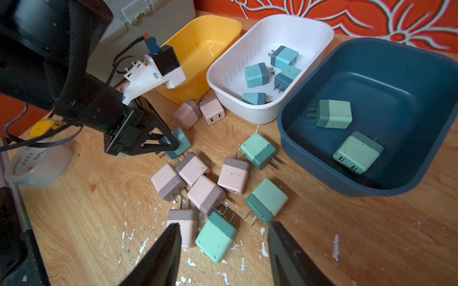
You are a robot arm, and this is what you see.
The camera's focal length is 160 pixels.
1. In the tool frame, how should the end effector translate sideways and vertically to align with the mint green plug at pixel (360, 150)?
right by 7.5 inches and down by 1.0 inches
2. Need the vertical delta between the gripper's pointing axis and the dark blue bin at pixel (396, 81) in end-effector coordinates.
up by 1.8 inches
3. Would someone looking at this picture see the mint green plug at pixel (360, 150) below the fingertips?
no
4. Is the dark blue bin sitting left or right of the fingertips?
right
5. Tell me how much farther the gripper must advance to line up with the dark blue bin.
around 9.2 inches
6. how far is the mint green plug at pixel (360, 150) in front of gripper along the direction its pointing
around 5.2 inches
